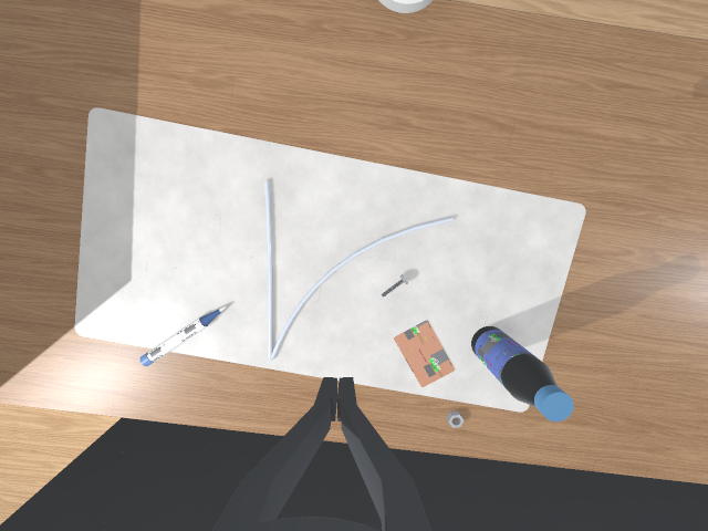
Would lining up on the marker at (178, 337) mean heading right? No
distance left right from fingers to the bottle at (521, 373)? My estimate is 7.2 inches right.
Relative to my gripper, is the nut at (457, 422) on the left or the right? Right, that's it.
does the card at (424, 353) fall within 7 inches of gripper tips No
